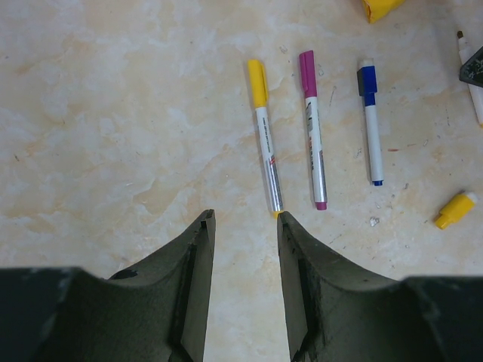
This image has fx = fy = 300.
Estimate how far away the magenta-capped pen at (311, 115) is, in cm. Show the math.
Real span ≈ 13.7 cm
Endpoints: (306, 52), (321, 210)
Apparent span = √((321 − 306)² + (210 − 52)²) = 159 px
Distance = focal length × real span ÷ apparent span = 300 × 13.7 ÷ 159 = 25.8 cm
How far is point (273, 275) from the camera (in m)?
0.272
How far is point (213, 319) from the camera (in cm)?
27.5
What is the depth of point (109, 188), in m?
0.270
